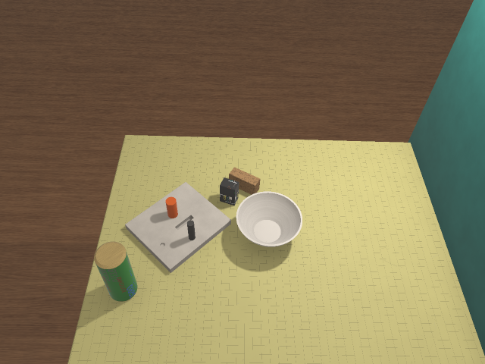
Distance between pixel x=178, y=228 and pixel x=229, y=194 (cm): 13.2 centimeters
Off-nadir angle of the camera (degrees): 40 deg
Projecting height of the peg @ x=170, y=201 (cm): 4.7 centimeters
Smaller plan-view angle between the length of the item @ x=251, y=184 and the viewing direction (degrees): 63 deg
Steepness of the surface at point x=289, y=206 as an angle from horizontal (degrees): 60 deg
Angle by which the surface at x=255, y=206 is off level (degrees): 54 deg
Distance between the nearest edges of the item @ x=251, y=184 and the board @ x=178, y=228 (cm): 7.4 centimeters
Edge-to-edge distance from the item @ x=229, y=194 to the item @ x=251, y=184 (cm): 2.3 centimeters
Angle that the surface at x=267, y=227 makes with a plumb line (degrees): 90 deg
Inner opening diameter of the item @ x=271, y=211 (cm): 12.8 centimeters
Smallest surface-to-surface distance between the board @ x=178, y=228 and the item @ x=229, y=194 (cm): 2.4 centimeters
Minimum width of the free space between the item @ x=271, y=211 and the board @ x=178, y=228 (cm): 3.3 centimeters
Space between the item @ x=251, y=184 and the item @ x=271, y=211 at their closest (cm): 4.0 centimeters
